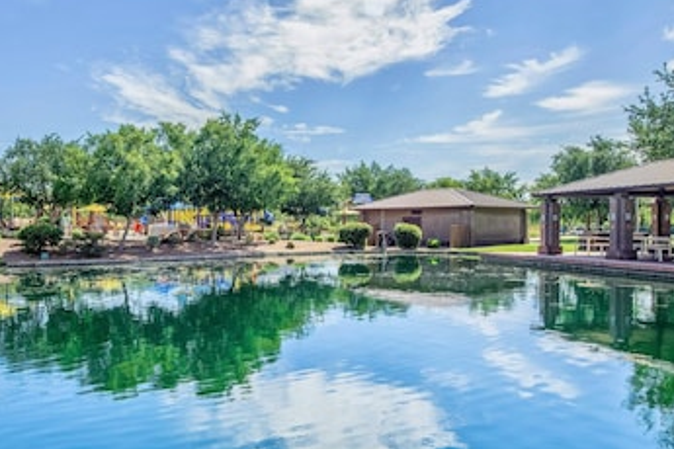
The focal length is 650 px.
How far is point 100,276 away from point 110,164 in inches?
335

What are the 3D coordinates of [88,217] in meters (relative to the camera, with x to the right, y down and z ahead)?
(-19.79, -0.54, 50.43)

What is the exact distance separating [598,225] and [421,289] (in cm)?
4040

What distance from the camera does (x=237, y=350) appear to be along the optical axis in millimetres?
10865

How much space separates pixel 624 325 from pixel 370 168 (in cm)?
5711

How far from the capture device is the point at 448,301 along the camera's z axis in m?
17.0

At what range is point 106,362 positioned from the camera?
9.70 m

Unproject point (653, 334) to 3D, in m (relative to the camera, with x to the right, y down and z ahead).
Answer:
(5.91, 2.11, 12.69)

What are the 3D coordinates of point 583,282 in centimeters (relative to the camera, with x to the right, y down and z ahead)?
(814, 198, 2246)

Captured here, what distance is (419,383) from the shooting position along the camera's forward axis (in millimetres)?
8681

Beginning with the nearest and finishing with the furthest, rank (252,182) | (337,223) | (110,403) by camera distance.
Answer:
(110,403) → (252,182) → (337,223)

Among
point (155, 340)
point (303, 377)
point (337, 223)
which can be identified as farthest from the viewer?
point (337, 223)

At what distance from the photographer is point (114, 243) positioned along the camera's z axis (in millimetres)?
34843

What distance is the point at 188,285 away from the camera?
827 inches

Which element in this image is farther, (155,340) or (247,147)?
(247,147)

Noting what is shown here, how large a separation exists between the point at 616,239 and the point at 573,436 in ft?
72.8

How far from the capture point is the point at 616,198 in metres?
26.7

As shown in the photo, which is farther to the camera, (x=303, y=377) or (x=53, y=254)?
(x=53, y=254)

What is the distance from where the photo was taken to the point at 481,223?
40276 mm

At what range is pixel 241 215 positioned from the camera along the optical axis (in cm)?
4041

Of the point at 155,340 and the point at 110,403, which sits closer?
the point at 110,403

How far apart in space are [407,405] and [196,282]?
622 inches

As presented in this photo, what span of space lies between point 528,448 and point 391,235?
117 ft
